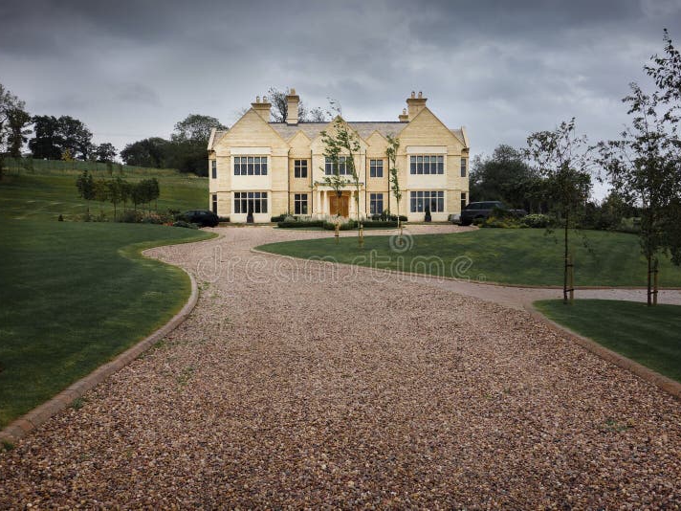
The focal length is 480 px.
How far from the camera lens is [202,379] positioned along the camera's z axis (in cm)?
718

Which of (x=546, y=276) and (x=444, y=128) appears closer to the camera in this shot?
(x=546, y=276)

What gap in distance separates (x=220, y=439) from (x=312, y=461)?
44.6 inches

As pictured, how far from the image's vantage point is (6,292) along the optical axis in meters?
10.9

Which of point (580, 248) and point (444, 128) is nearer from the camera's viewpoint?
point (580, 248)

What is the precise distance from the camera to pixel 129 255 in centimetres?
2189

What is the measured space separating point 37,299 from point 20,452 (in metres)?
6.88

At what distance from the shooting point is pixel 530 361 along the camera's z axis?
27.2ft

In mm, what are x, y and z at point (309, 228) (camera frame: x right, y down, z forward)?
(-2555, -2245, 39442)

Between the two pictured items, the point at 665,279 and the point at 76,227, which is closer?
the point at 665,279

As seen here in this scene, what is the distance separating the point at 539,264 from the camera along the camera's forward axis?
20436mm

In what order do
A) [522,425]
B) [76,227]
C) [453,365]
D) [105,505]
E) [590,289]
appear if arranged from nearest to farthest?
[105,505], [522,425], [453,365], [590,289], [76,227]

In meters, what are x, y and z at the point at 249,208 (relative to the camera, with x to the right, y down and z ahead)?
(-9.43, -4.90, 49.58)

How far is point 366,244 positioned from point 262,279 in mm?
10411

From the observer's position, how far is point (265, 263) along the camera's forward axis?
67.5 ft

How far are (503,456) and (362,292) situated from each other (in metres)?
9.94

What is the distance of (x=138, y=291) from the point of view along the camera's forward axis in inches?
517

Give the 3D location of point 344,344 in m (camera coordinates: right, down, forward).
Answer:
(0.08, 1.69, 9.08)

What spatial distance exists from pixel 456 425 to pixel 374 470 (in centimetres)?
148

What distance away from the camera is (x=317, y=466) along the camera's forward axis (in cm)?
464

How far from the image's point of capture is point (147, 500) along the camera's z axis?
4082 millimetres

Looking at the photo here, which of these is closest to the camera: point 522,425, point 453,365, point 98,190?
point 522,425

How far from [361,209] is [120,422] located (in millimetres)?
44671
